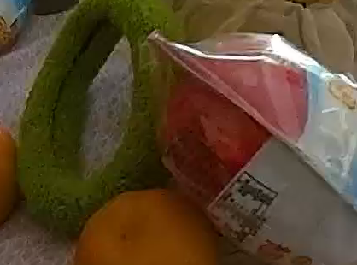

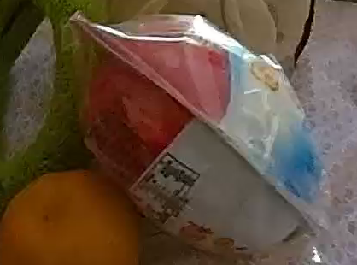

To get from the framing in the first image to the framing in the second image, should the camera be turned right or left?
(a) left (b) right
(b) right
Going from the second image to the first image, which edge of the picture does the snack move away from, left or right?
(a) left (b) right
(a) left
